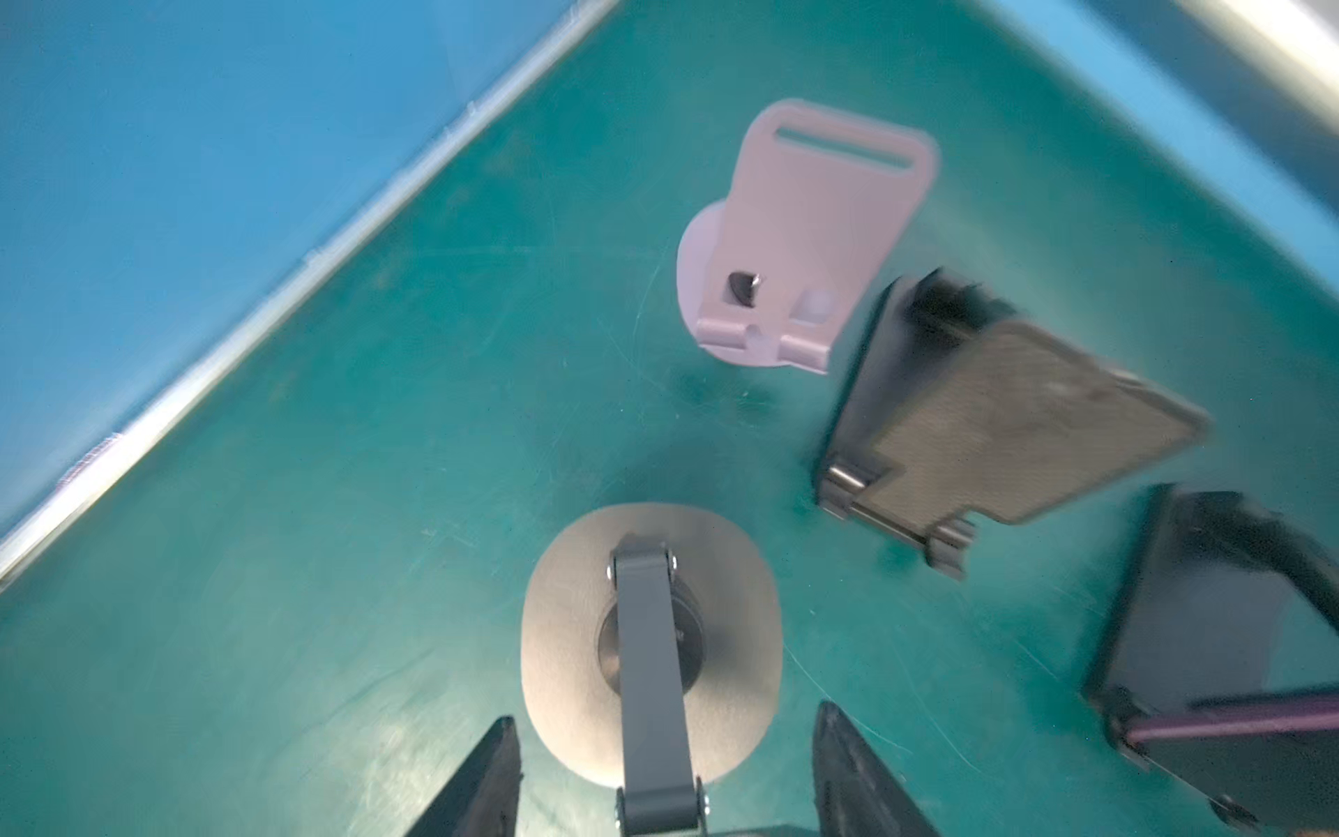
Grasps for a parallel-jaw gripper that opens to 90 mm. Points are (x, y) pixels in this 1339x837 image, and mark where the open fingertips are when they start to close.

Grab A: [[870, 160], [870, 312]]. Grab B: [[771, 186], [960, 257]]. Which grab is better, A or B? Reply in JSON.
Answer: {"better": "A", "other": "finger_hits_object"}

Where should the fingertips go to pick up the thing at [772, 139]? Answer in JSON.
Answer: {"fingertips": [[714, 166], [907, 233]]}

